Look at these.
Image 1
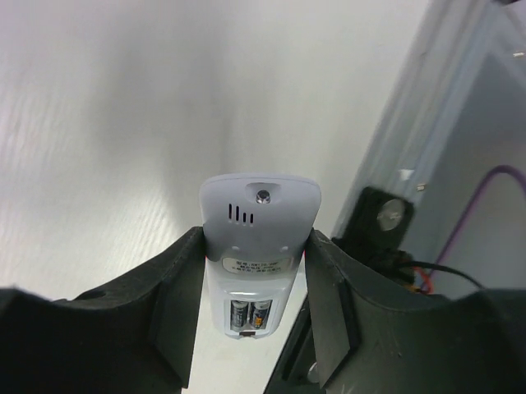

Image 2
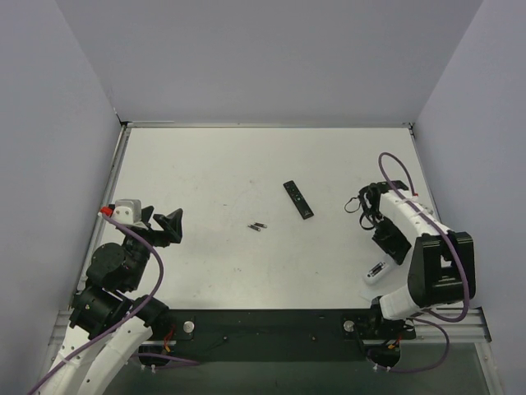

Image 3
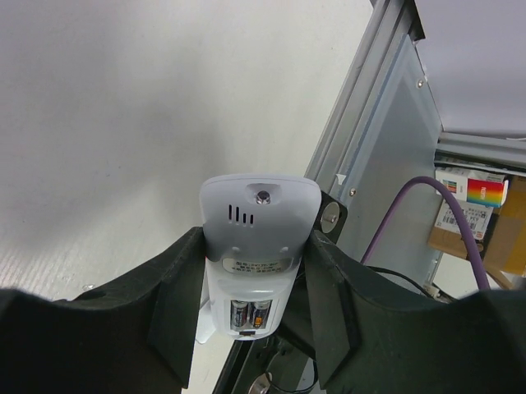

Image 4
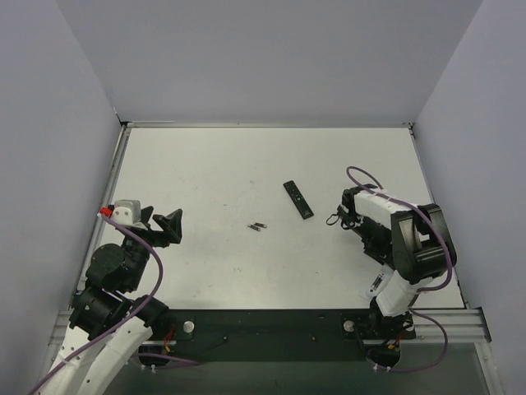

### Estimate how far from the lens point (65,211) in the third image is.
Roughly 144 mm from the viewpoint.

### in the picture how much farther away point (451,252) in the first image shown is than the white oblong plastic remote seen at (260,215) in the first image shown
Just about 242 mm.

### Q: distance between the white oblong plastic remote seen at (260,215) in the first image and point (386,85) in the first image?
Just about 190 mm.

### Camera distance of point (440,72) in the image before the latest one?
Around 372 mm.

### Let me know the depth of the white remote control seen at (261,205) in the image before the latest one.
Looks like 118 mm.

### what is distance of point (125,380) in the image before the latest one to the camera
Roughly 64 mm.

